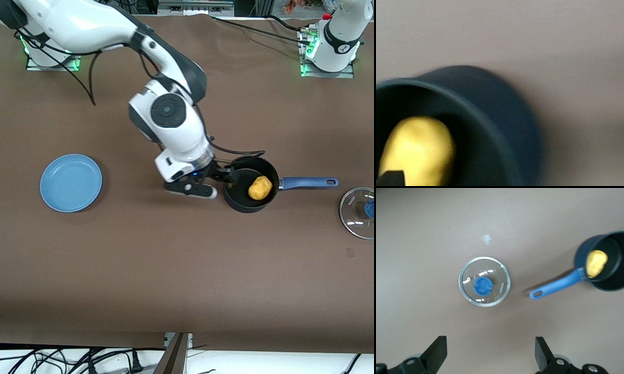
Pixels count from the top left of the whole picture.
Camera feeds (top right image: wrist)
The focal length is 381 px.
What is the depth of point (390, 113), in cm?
32.7
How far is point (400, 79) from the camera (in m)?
0.271
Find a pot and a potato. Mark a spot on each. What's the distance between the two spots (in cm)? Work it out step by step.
Pot: at (515, 139), depth ≈ 28.1 cm
Potato: at (418, 158), depth ≈ 30.8 cm
Offset across the image ≈ 8.5 cm
Depth offset = 30.8 − 28.1 = 2.7 cm
Total distance = √(offset across the image² + depth offset²) = √(8.5² + 2.7²) = 8.9 cm
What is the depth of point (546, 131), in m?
0.342
